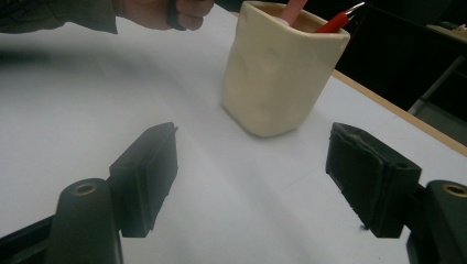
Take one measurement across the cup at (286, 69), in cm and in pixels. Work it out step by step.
Real size ≈ 9.3 cm
Opposite edges: (230, 55), (327, 79)
Size in the image = √((327 - 230)² + (79 - 55)²) = 100 px
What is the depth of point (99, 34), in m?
0.33
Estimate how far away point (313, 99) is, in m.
0.23
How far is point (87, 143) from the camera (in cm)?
18.6
